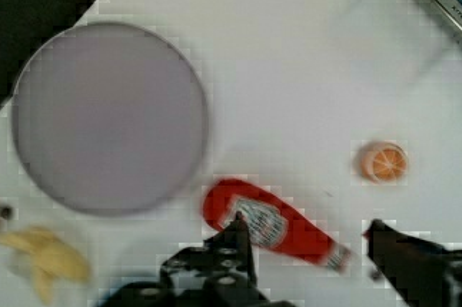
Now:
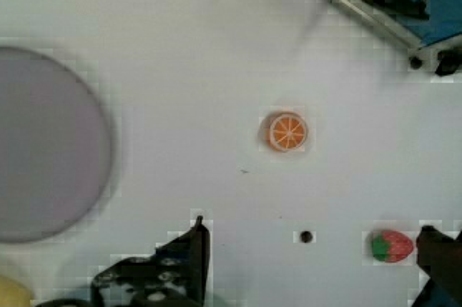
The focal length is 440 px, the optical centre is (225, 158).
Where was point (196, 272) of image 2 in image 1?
on the gripper
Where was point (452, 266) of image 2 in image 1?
on the gripper
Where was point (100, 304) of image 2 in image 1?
on the gripper
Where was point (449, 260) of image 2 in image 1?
on the gripper
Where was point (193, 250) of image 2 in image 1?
on the gripper
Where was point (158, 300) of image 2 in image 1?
on the gripper
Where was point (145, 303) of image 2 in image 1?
on the gripper
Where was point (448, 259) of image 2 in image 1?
on the gripper
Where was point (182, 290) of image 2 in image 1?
on the gripper
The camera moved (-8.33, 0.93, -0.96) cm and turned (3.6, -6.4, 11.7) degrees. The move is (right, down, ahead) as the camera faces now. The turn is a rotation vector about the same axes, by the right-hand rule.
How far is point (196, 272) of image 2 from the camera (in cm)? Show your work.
Match in image 1: it moves with the camera, so can't triangulate
Depth by eye: about 11.8 cm
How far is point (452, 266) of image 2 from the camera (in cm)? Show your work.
Match in image 1: it moves with the camera, so can't triangulate
Depth by eye: about 14.7 cm
